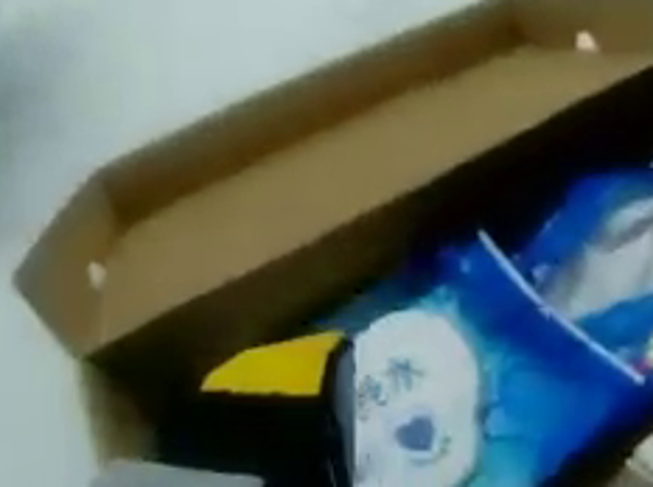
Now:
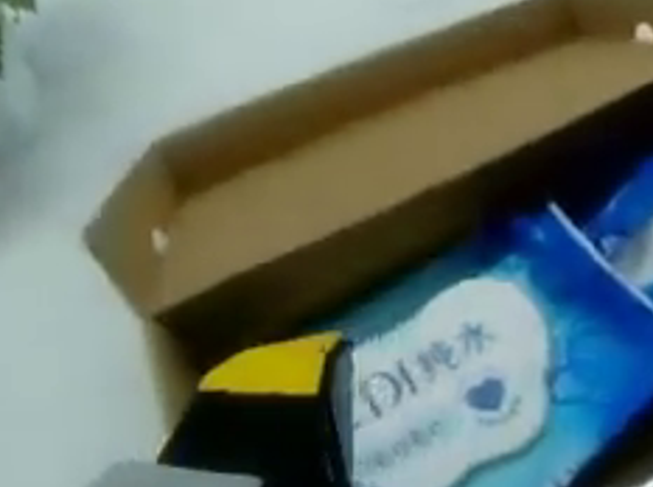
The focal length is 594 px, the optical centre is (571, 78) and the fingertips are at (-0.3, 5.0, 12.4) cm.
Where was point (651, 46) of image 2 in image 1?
[592, 55]
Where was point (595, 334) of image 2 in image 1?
[526, 369]
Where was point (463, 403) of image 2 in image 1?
[394, 442]
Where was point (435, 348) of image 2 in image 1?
[364, 384]
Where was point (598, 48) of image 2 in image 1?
[540, 59]
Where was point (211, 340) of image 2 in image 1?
[145, 378]
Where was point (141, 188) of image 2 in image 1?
[78, 222]
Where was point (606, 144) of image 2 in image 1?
[544, 162]
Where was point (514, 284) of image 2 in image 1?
[443, 316]
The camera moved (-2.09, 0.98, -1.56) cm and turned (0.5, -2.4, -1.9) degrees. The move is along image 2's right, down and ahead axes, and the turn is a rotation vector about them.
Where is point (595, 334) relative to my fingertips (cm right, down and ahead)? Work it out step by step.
Same point in image 1: (526, 369)
Lens distortion: too large to triangulate
Depth ~ 22.1 cm
Right of the camera ~ 1.0 cm
Down from the camera ~ 10.2 cm
From the fingertips = (right, down, depth) - fingertips = (1.0, 10.2, 22.1) - (-0.3, 5.0, 12.4) = (1.3, 5.2, 9.7) cm
Would closing now pinch that exact spot? no
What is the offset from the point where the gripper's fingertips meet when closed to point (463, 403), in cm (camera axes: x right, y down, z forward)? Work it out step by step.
Same point in image 1: (394, 442)
Lens distortion: too large to triangulate
Depth ~ 19.8 cm
Right of the camera ~ -4.1 cm
Down from the camera ~ 12.3 cm
From the fingertips = (right, down, depth) - fingertips = (-4.1, 12.3, 19.8) - (-0.3, 5.0, 12.4) = (-3.8, 7.3, 7.4) cm
Would closing now pinch that exact spot? no
